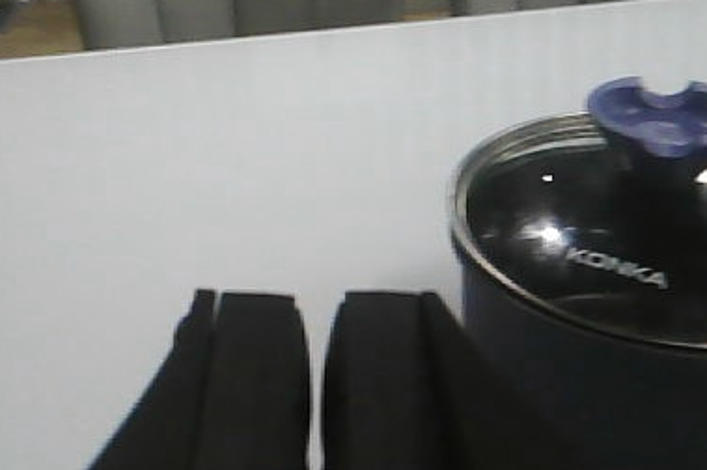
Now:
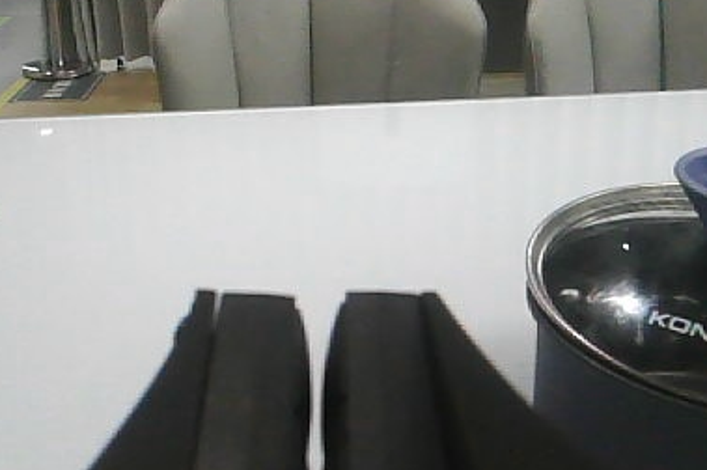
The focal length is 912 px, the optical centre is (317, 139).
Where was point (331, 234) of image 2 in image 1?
[258, 173]
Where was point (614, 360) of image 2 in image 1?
[537, 299]
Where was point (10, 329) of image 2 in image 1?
out of view
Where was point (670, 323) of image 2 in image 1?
[587, 258]
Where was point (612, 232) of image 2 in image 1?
[531, 164]
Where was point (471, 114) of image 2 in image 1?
[393, 39]
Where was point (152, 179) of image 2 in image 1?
[71, 126]
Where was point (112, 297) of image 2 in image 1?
[38, 254]
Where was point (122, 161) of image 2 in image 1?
[39, 108]
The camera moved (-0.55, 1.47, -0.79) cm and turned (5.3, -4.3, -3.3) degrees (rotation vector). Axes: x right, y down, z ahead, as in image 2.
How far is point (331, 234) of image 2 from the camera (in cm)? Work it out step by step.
Match in image 1: (258, 173)
Lens distortion: small
Without the rotation = (258, 173) rotated by (-5.3, 4.3, 3.3) degrees = (322, 256)
Parallax in y = 256 - 234 = 22 px
Pixels from centre = 256 - 139 = 117 px
Depth = (focal length * move down - pixels from centre * move ahead) / parallax = (912 * 1.47 - 117 * (-0.79)) / 22 = (1340.64 - (-92.43)) / 22 = 1433.07 / 22 = 65.1 cm
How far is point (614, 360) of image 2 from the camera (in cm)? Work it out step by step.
Match in image 1: (537, 299)
Lens distortion: small
Without the rotation = (537, 299) rotated by (-5.3, 4.3, 3.3) degrees = (604, 407)
Parallax in y = 407 - 360 = 47 px
Pixels from centre = 407 - 139 = 268 px
Depth = (focal length * move down - pixels from centre * move ahead) / parallax = (912 * 1.47 - 268 * (-0.79)) / 47 = (1340.64 - (-211.72)) / 47 = 1552.36 / 47 = 33.0 cm
